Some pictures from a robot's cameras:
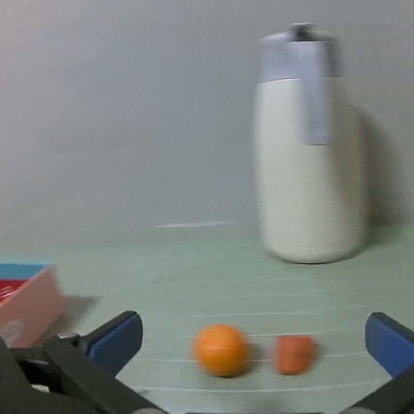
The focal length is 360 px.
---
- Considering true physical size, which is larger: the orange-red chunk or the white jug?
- The white jug.
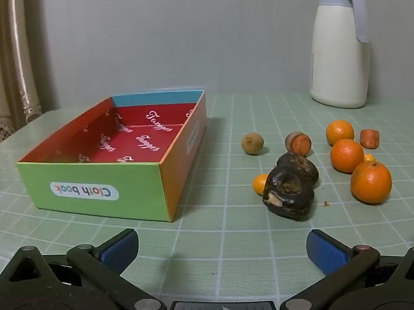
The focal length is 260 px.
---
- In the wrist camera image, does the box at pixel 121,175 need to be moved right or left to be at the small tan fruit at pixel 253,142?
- Right.
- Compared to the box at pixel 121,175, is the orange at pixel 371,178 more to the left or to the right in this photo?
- Right.
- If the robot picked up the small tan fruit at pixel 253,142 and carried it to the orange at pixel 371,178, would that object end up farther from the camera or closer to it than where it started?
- Closer.
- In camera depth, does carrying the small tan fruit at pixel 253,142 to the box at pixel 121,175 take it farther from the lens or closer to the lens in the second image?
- Closer.
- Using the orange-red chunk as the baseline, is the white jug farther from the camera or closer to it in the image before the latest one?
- Farther.
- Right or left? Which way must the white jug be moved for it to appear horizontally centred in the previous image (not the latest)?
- Left.
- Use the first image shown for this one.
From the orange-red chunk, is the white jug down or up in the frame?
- Up.
